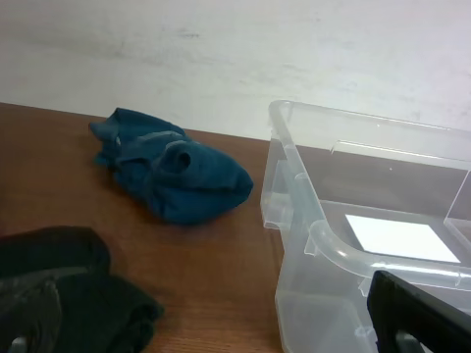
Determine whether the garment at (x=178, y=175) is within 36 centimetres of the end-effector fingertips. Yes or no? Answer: yes
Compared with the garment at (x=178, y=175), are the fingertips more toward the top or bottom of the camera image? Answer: bottom
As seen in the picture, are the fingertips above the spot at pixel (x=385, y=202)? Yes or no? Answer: no
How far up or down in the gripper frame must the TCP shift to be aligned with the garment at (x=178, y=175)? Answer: 8.3 centimetres down
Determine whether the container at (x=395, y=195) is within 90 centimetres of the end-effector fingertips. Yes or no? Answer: yes
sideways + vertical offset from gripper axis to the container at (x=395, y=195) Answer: 25.5 centimetres right; 15.1 centimetres down
